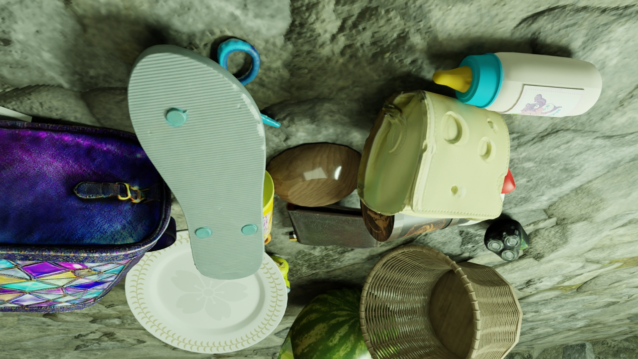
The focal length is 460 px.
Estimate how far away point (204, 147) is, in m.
0.391
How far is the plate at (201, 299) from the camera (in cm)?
70.0
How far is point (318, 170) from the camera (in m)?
0.511
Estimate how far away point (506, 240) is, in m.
0.697
